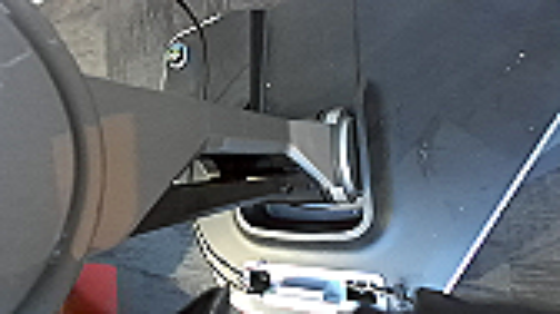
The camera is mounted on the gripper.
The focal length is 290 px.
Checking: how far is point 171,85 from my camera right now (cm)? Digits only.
63.2
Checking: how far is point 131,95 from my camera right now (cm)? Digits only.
14.3
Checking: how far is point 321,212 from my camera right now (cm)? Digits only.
48.1
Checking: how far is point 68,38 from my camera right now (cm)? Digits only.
132.2
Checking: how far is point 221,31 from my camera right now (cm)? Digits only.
58.0
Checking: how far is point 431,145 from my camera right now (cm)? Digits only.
37.8
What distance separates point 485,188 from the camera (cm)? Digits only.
34.7
